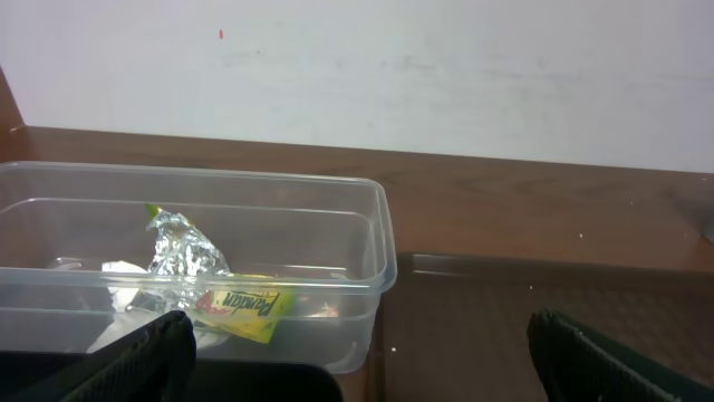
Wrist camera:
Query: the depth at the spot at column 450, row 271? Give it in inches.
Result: Seen from the camera, the spot at column 450, row 271 lies at a depth of 14.4 inches.
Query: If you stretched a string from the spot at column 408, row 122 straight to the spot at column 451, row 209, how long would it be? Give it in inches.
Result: Between the spot at column 408, row 122 and the spot at column 451, row 209, the distance is 7.4 inches.
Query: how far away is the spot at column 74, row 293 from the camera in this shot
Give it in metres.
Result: Seen from the camera, the spot at column 74, row 293 lies at a depth of 0.234 metres.
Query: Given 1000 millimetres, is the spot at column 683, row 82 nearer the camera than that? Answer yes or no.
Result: yes
